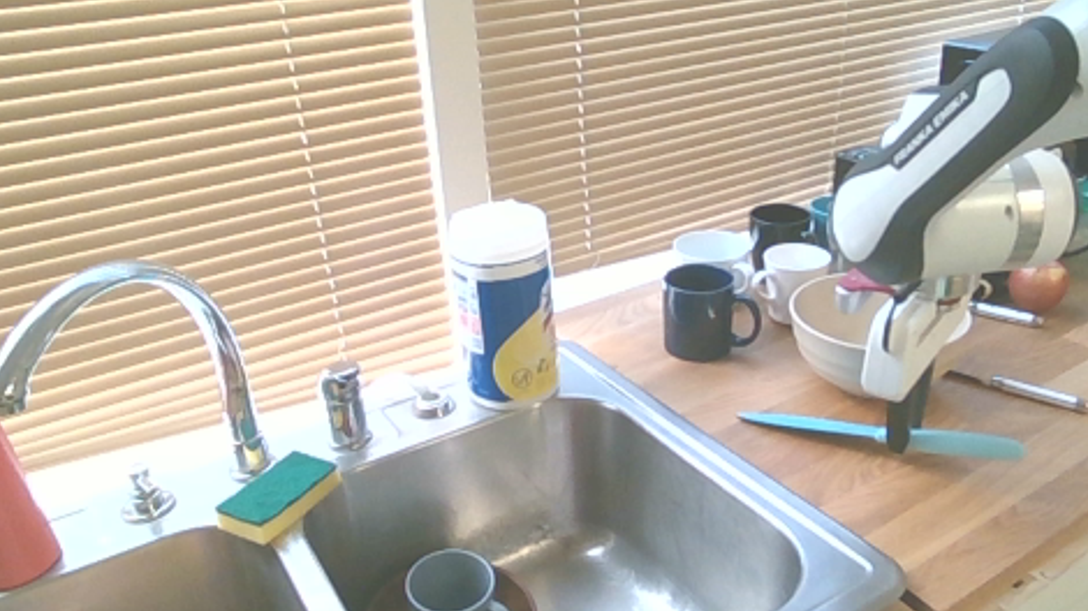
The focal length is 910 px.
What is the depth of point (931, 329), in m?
0.818
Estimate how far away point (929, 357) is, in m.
0.824
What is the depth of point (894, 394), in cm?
77.2
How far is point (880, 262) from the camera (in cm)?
66.3
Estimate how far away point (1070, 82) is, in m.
0.509
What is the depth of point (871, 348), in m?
0.775
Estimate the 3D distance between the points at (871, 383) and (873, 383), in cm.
0.2
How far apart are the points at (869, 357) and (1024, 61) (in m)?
0.320
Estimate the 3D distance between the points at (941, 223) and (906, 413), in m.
0.280
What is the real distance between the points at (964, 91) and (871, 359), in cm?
28.0
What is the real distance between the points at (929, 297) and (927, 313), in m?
0.014
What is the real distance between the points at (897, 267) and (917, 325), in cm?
13.3
